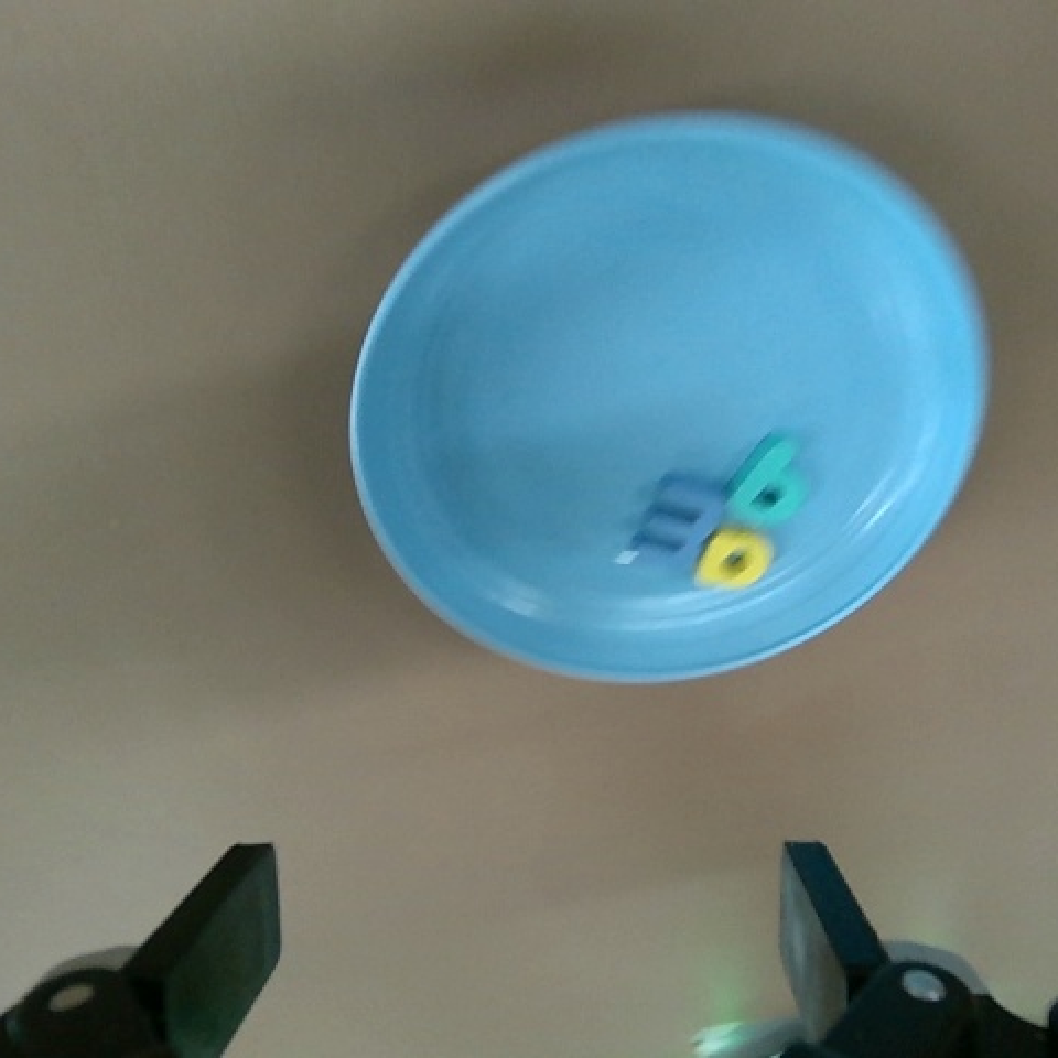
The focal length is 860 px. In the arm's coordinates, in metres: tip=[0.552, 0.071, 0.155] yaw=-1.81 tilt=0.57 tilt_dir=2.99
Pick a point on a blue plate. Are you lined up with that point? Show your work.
Blue plate: pixel (664, 292)
Going straight down, the gripper lands at: (525, 444)
Error right in the picture ~ 0.045 m
Error up in the picture ~ 0.050 m
Picture right, in the arm's axes = (cos(yaw), sin(yaw)) = (cos(-1.81), sin(-1.81)) = (-0.237, -0.972)
Picture up, in the arm's axes = (-sin(yaw), cos(yaw)) = (0.972, -0.237)
Move = error right * picture right + error up * picture up = 0.045 * (-0.237, -0.972) + 0.050 * (0.972, -0.237) = (0.038, -0.056) m
Target = tip + move = (0.552, 0.071) + (0.038, -0.056) = (0.590, 0.015) m
Length of the move = sqrt(0.038**2 + (-0.056)**2) = 0.068 m
Lined up (within 0.02 m)? 0.068 >= 0.02, so no
